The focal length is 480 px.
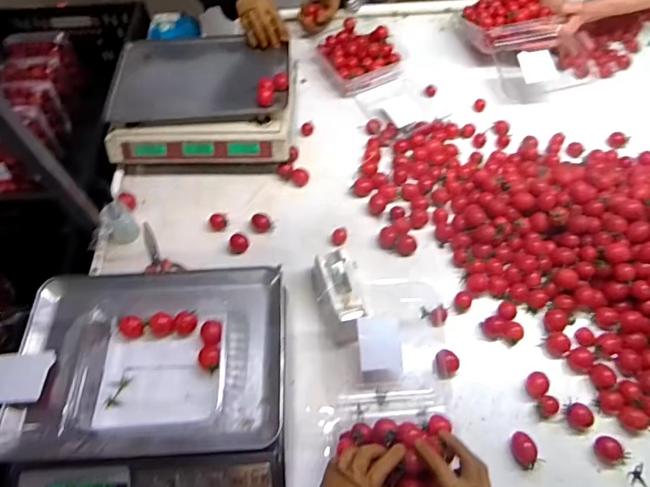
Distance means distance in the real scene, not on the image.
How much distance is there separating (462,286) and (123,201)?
1.979 ft

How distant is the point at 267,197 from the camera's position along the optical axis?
86.9 cm

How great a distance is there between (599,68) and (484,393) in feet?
2.43

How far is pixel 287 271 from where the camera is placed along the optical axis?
79.2 centimetres

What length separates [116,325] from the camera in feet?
2.04

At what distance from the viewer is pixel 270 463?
22.68 inches

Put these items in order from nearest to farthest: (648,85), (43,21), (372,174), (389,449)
(389,449) → (372,174) → (648,85) → (43,21)

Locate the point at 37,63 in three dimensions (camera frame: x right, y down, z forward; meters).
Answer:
(-0.695, -0.438, 1.152)

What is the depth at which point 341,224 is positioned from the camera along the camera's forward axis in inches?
33.47

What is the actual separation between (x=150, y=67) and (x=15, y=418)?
2.101ft

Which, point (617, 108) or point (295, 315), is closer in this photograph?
point (295, 315)

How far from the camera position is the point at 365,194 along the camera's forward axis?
33.92 inches

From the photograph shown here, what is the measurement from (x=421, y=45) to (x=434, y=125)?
0.721 feet

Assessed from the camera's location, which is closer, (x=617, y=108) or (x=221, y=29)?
(x=617, y=108)

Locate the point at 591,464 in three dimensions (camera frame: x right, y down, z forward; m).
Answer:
(0.356, 0.295, 0.638)

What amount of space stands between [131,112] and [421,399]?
2.305 feet

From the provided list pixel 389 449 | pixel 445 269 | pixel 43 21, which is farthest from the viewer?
pixel 43 21

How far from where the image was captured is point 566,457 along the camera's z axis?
2.112 ft

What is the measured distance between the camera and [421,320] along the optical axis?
29.16 inches

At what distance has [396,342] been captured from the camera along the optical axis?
2.273ft

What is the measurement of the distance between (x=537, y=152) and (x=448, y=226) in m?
0.24

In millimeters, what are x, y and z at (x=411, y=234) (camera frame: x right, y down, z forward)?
(150, -16, 819)

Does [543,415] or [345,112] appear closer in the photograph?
[543,415]
